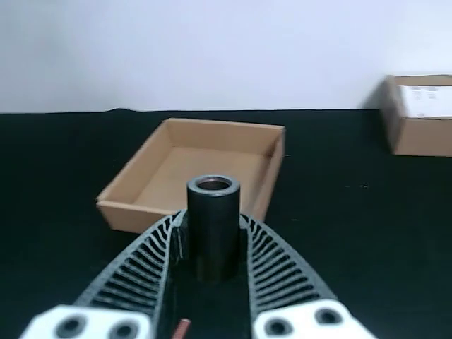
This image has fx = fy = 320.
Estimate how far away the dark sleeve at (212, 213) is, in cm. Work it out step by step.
True span ≈ 4.0 cm
Edges: (212, 176), (214, 281)
Apparent span = √((214 − 212)² + (281 − 176)²) = 105 px
Distance = focal length × true span ÷ apparent span = 320 × 4.0 ÷ 105 = 12.2 cm
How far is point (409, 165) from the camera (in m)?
0.36
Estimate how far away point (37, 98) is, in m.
0.56
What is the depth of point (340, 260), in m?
0.28
